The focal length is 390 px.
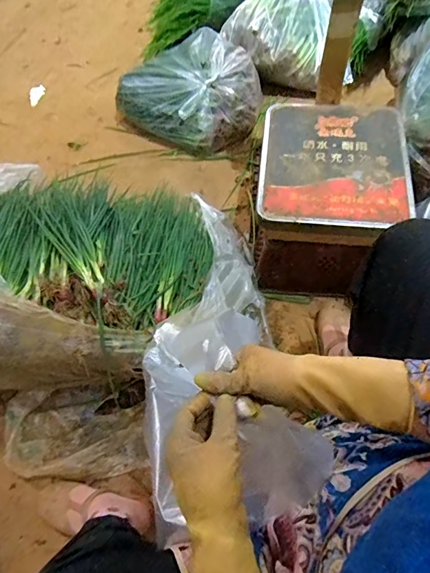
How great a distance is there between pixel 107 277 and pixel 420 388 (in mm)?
532

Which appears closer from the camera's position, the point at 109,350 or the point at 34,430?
the point at 109,350

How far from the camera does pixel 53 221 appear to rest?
0.737 meters

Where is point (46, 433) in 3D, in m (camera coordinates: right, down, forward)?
(-0.351, 0.307, 0.818)

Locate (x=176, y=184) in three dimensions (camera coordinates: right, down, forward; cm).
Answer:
(-10.9, -29.1, 111.6)

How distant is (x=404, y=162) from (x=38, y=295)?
75.6 cm

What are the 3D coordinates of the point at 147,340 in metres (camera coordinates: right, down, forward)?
(-0.112, 0.090, 0.652)

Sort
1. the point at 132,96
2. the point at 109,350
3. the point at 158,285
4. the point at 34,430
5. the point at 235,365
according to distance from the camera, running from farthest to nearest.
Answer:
1. the point at 132,96
2. the point at 34,430
3. the point at 158,285
4. the point at 109,350
5. the point at 235,365

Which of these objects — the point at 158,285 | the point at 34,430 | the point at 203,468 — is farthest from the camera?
the point at 34,430

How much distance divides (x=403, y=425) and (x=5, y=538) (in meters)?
0.777

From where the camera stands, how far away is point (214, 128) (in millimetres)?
1078

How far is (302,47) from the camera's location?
1193 mm

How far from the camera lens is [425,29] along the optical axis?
1.138m

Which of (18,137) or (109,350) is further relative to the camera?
(18,137)

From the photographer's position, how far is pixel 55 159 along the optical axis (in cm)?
119.9

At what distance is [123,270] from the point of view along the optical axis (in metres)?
0.712

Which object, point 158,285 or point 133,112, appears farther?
point 133,112

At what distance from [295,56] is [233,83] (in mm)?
241

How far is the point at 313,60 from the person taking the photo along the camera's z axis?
1.203 metres

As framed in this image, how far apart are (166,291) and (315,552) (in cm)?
48.7

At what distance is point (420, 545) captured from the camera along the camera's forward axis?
0.771 feet

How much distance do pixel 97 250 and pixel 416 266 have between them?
1.731 ft

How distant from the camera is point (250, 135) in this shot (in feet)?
3.714
